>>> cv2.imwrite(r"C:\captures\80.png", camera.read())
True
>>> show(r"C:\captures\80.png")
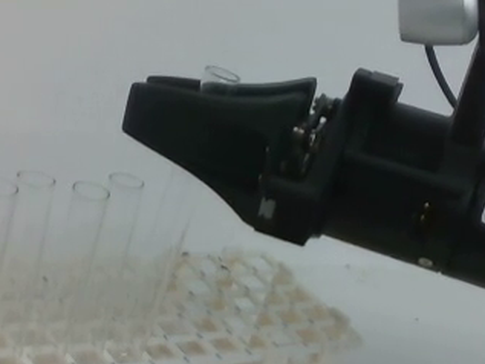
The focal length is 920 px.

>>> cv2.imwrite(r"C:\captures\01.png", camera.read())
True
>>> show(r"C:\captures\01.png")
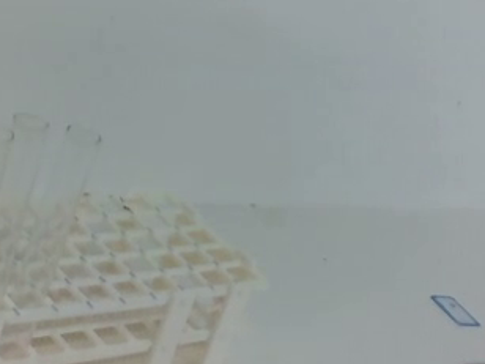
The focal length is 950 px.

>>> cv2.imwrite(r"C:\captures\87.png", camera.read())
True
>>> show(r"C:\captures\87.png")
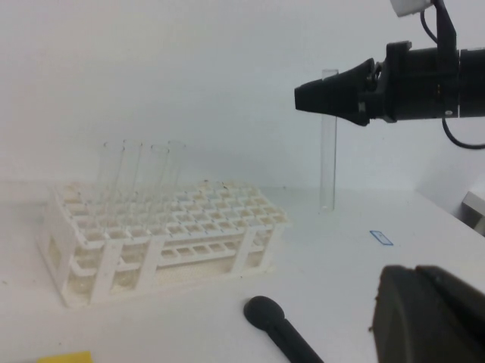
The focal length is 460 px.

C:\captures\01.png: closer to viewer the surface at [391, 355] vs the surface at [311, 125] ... The surface at [391, 355].
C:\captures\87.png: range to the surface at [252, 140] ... 709 millimeters.
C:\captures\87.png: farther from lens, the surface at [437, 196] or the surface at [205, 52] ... The surface at [437, 196].
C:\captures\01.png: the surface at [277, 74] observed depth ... 740 millimeters.
